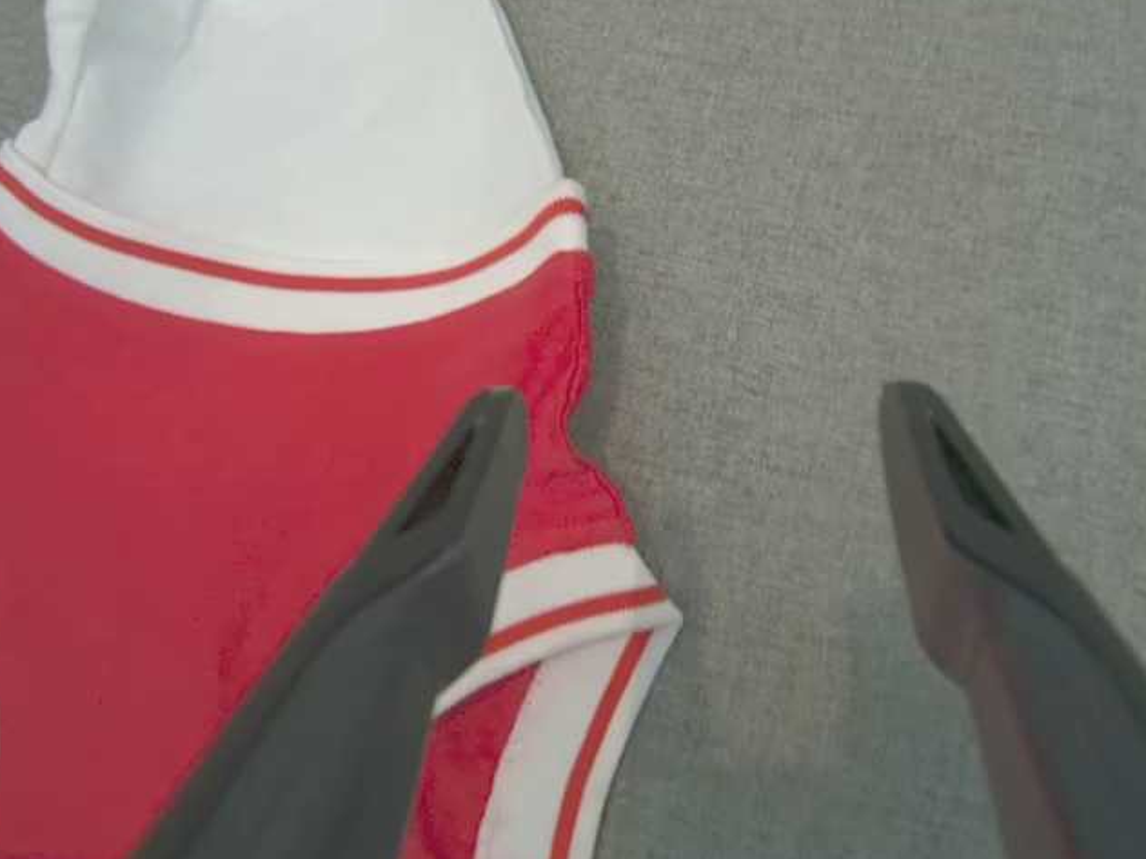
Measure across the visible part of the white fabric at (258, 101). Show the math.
Actual size ≈ 12.4 cm
Edge pixels: (37, 166), (507, 29)
Size in pixels = √((507 − 37)² + (166 − 29)²) = 490 px
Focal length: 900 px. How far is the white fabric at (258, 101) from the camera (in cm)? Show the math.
Depth = focal length × actual size ÷ size in pixels = 900 × 12.4 ÷ 490 = 22.8 cm
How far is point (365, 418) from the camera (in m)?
0.198
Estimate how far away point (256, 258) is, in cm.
21.0
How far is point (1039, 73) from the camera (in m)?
0.202
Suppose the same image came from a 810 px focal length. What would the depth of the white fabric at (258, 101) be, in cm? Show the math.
Depth = focal length × actual size ÷ size in pixels = 810 × 12.4 ÷ 490 = 20.5 cm
